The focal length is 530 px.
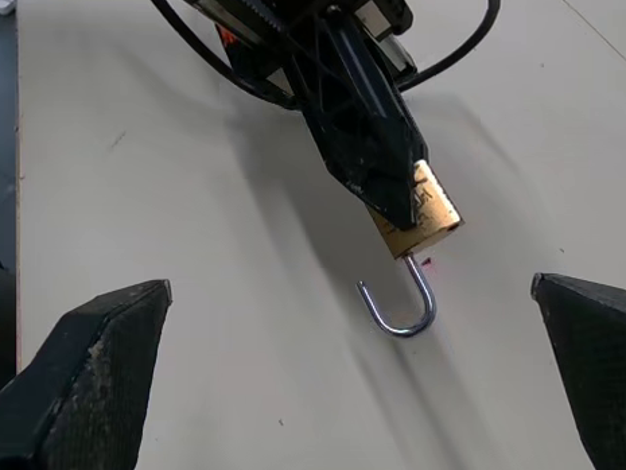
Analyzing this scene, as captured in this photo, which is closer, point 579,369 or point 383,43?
point 579,369

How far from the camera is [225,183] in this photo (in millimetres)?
241

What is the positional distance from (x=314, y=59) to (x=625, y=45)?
29.5 centimetres

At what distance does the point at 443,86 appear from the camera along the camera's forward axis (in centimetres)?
30.7

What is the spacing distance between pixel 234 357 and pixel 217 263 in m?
0.042

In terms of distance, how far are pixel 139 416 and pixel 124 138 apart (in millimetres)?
191

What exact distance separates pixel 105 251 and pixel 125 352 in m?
0.145

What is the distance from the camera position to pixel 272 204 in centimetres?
23.8

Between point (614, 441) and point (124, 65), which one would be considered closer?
point (614, 441)

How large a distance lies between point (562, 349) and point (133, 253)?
16.6 centimetres

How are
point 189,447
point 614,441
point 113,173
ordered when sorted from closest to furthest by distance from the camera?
point 614,441
point 189,447
point 113,173

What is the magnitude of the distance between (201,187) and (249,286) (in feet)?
0.181

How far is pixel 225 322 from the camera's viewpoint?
20.0cm

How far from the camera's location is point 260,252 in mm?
221

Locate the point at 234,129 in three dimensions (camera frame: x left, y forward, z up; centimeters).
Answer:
(3.8, 26.2, 5.2)

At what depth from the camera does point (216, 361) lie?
0.191m

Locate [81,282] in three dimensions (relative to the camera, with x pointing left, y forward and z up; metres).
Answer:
(0.089, 0.202, -0.018)

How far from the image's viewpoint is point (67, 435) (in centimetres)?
6.1

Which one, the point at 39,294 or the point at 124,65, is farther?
the point at 124,65

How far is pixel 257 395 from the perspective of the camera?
0.609 ft

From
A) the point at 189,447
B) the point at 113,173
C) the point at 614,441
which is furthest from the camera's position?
the point at 113,173

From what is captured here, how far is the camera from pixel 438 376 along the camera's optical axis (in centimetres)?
20.1

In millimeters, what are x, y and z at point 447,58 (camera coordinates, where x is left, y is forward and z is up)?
(-76, 302, 100)
